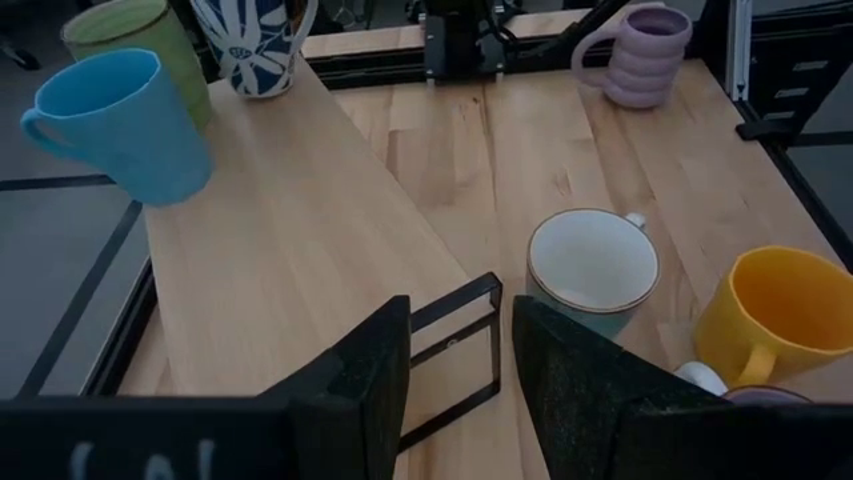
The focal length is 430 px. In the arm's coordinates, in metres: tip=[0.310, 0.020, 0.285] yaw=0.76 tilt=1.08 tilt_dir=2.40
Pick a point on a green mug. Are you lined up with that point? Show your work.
Green mug: pixel (140, 42)
Going straight down, the gripper lands: below the image
Offset right in the image ≈ -0.255 m
Offset up in the image ≈ 0.301 m
Image right, in the arm's axes = (cos(yaw), sin(yaw)) = (cos(0.76), sin(0.76)) = (0.725, 0.689)
Image up, in the arm's axes = (-sin(yaw), cos(yaw)) = (-0.689, 0.725)
Move = offset right · image right + offset up · image up = -0.255 · (0.725, 0.689) + 0.301 · (-0.689, 0.725) = (-0.392, 0.043) m
New position = tip + move = (0.310, 0.020) + (-0.392, 0.043) = (-0.082, 0.063) m
Distance to move = √((-0.392)² + 0.043²) = 0.394 m
Lined up (within 0.02 m)? 0.394 ≥ 0.02, so no
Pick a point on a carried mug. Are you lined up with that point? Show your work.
Carried mug: pixel (256, 44)
Going straight down, the gripper lands: below the image
Offset right in the image ≈ -0.172 m
Offset up in the image ≈ 0.323 m
Image right, in the arm's axes = (cos(yaw), sin(yaw)) = (cos(0.76), sin(0.76)) = (0.725, 0.689)
Image up, in the arm's axes = (-sin(yaw), cos(yaw)) = (-0.689, 0.725)
Move = offset right · image right + offset up · image up = -0.172 · (0.725, 0.689) + 0.323 · (-0.689, 0.725) = (-0.347, 0.116) m
New position = tip + move = (0.310, 0.020) + (-0.347, 0.116) = (-0.037, 0.136) m
Distance to move = √((-0.347)² + 0.116²) = 0.366 m
Lined up (within 0.02 m)? 0.366 ≥ 0.02, so no
